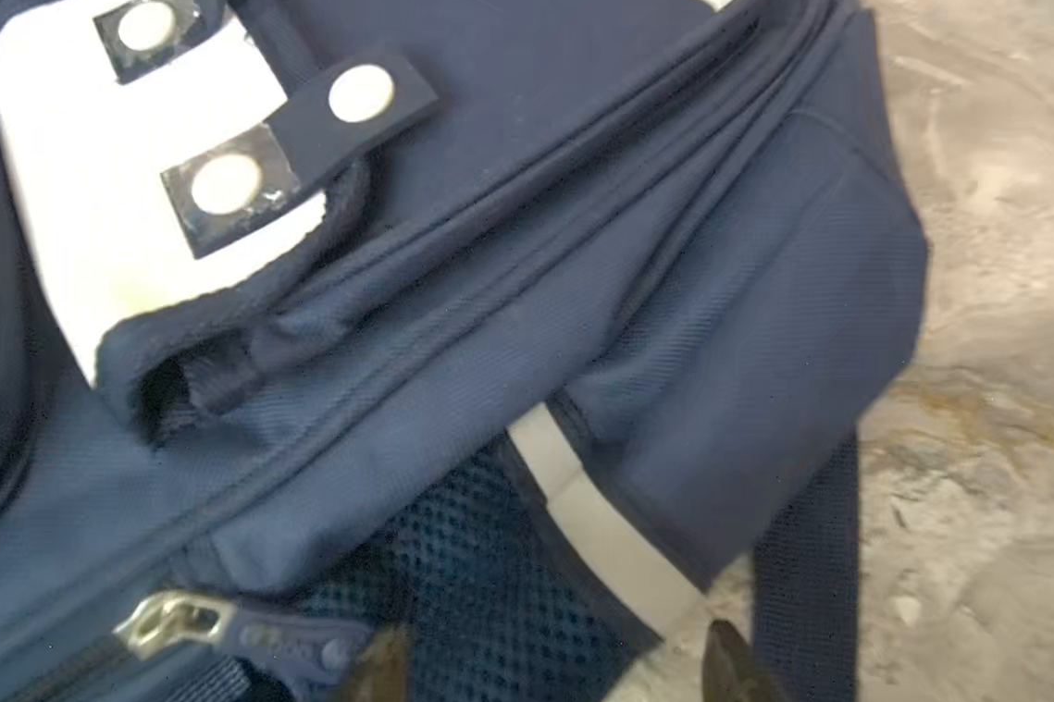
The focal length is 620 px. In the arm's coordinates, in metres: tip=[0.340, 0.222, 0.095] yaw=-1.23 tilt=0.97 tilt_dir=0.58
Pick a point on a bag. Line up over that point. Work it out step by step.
Bag: pixel (459, 388)
Spot straight below the gripper: (646, 644)
Offset right in the image ≈ -0.018 m
Offset up in the image ≈ 0.042 m
Image right, in the arm's axes = (cos(yaw), sin(yaw)) = (cos(-1.23), sin(-1.23)) = (0.334, -0.942)
Image up, in the arm's axes = (-sin(yaw), cos(yaw)) = (0.942, 0.334)
Move = offset right × image right + offset up × image up = -0.018 × (0.334, -0.942) + 0.042 × (0.942, 0.334) = (0.034, 0.031) m
Goal = tip + move = (0.340, 0.222) + (0.034, 0.031) = (0.374, 0.253) m
Length of the move = √(0.034² + 0.031²) = 0.046 m
Lined up before the move (within 0.02 m)? 0.046 ≥ 0.02, so no
